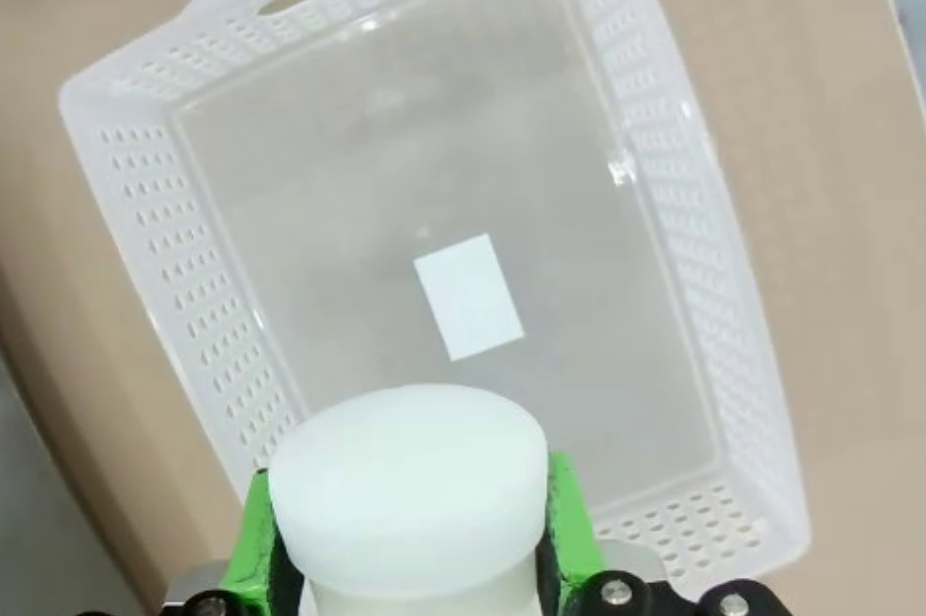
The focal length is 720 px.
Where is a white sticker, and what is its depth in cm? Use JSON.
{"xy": [466, 297], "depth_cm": 32.1}
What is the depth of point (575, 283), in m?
0.317
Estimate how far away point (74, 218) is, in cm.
32.2
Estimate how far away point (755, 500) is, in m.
0.293
